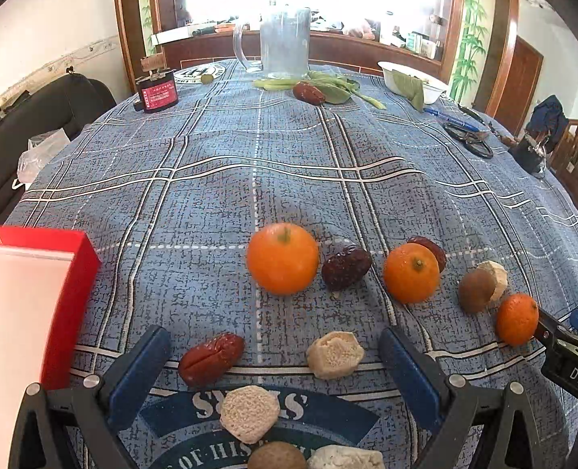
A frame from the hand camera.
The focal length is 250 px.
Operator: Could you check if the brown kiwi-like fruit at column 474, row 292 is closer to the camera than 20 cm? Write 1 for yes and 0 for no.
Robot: 1
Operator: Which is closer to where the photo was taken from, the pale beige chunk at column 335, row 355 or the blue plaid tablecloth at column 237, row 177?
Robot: It looks like the pale beige chunk is nearer.
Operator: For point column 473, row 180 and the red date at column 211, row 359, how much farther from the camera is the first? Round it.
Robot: Roughly 11 cm farther from the camera.
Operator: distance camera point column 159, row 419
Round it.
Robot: It's about 8 cm away.
